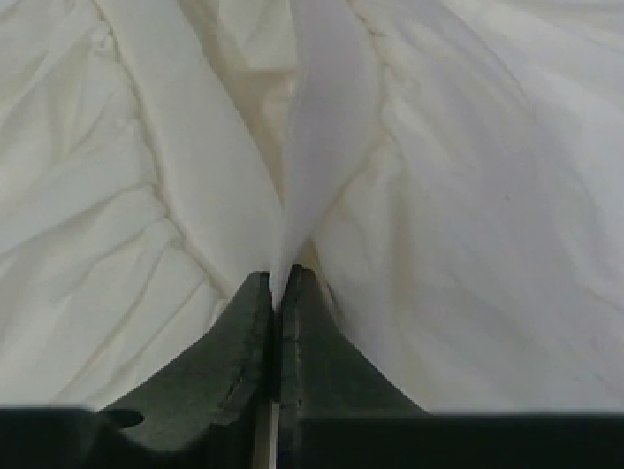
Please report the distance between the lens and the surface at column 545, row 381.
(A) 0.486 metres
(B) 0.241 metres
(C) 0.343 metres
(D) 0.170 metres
(D)
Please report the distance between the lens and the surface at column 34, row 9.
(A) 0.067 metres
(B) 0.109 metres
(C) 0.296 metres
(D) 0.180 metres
(D)
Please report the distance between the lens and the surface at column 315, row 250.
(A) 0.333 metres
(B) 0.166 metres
(B)
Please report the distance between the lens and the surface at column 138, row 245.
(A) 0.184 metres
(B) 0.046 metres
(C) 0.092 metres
(A)
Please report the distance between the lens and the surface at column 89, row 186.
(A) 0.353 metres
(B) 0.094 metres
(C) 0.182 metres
(C)
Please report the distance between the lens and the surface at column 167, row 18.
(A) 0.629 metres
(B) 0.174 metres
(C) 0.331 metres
(B)
